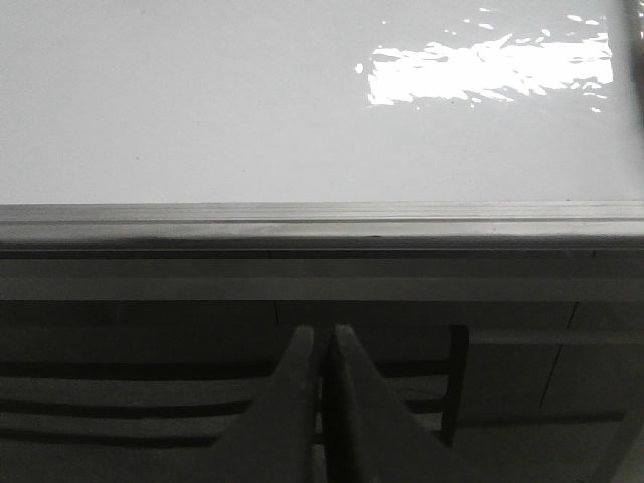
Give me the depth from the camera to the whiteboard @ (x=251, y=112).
It's about 25.8 cm away.

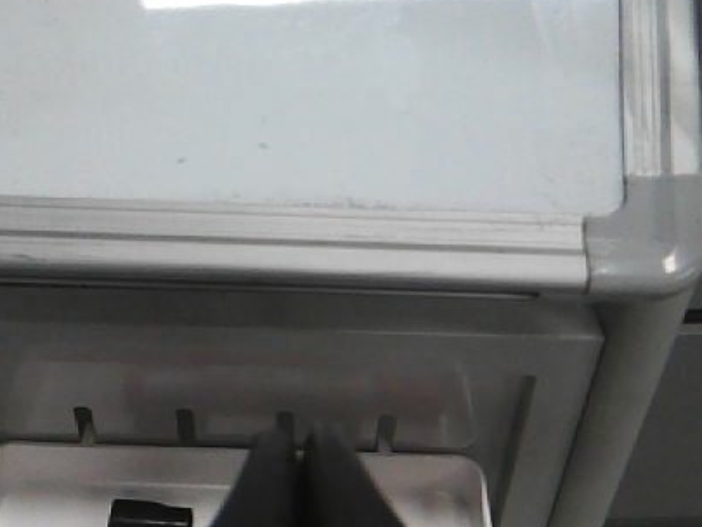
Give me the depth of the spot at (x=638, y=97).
It's about 23.7 cm away.

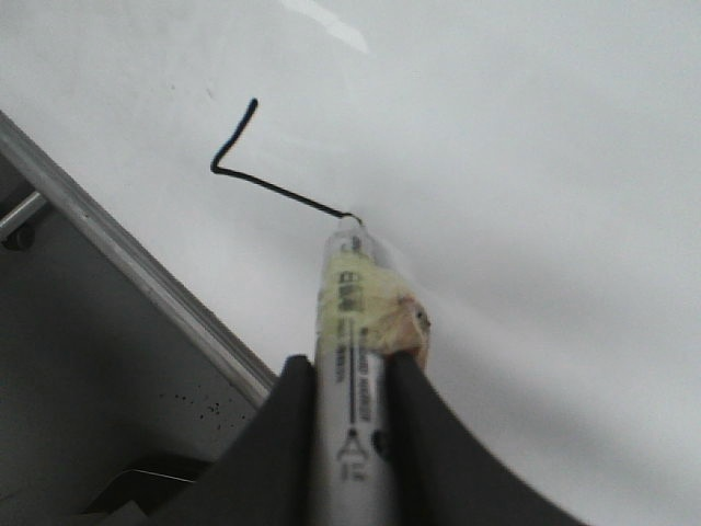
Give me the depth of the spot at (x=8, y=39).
It's about 27.3 cm away.

